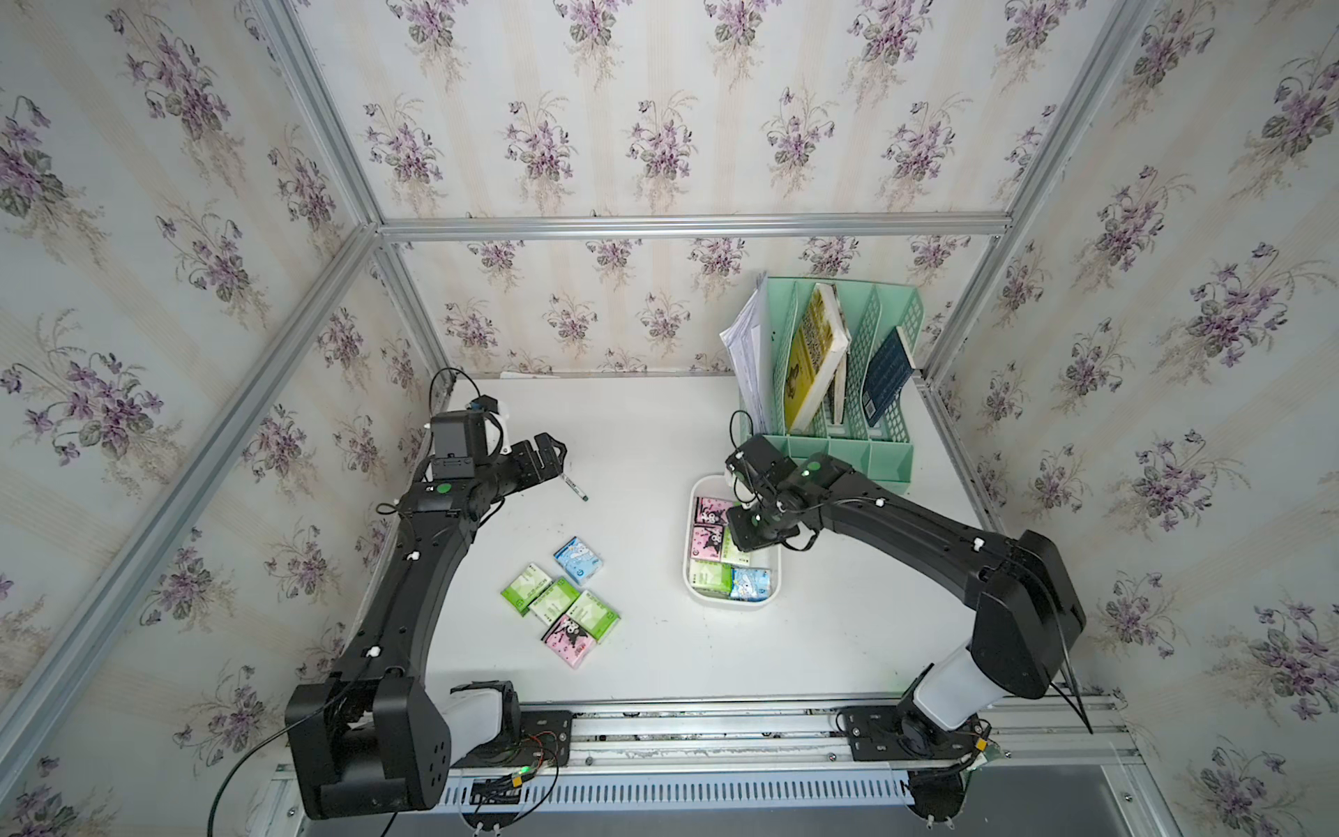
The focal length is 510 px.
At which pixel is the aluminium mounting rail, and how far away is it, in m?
(1031, 732), 0.770 m
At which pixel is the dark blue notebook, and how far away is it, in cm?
(882, 383), 108.7 cm
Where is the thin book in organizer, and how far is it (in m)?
(840, 390), 1.055 m
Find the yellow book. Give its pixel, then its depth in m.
(805, 390), 1.010 m
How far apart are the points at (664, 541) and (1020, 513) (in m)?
0.690
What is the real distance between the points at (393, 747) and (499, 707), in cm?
27.5
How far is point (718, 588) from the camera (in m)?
0.868
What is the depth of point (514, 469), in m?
0.714
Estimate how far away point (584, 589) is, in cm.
88.1
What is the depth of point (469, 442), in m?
0.627
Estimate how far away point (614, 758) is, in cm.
74.4
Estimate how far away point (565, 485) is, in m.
1.030
